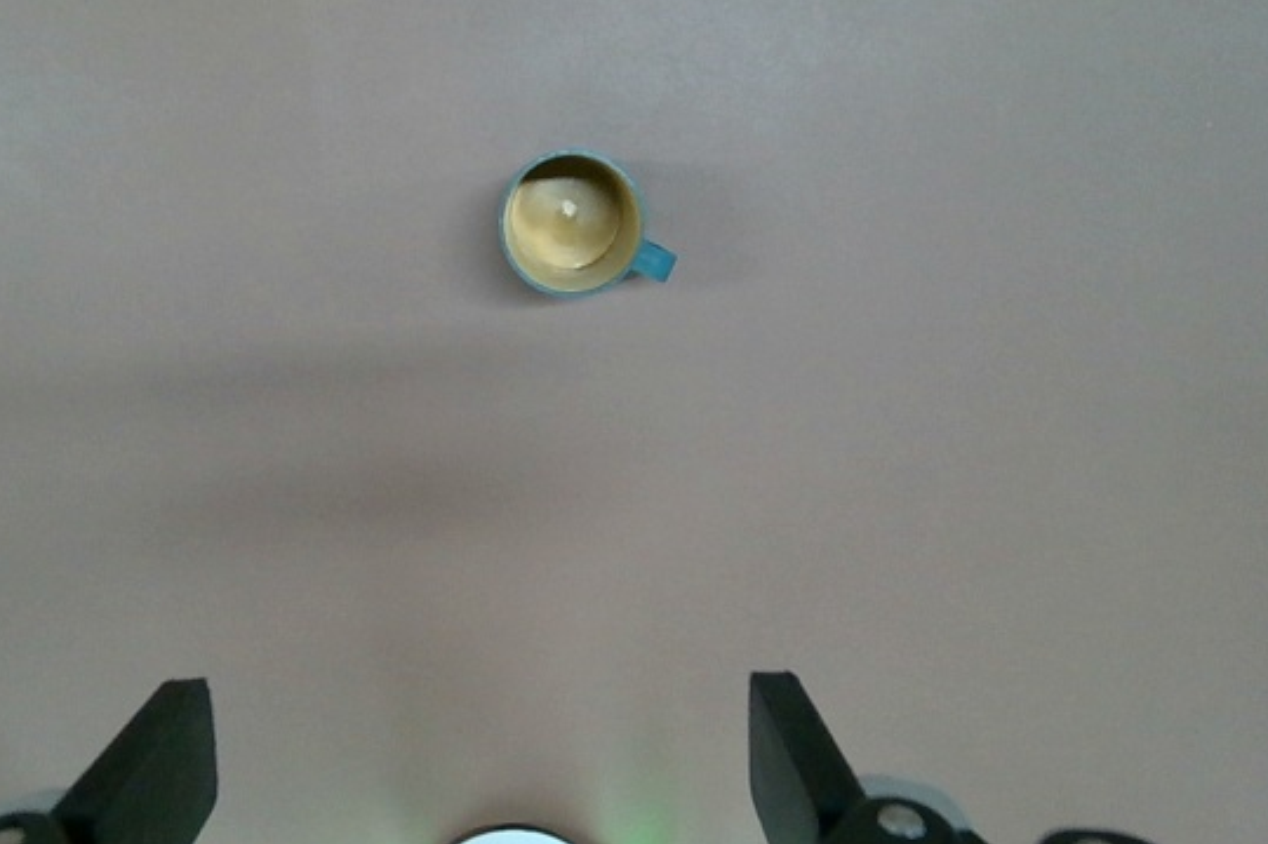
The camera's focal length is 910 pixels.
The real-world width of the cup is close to 93 millimeters.
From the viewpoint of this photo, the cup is 600 millimeters away.
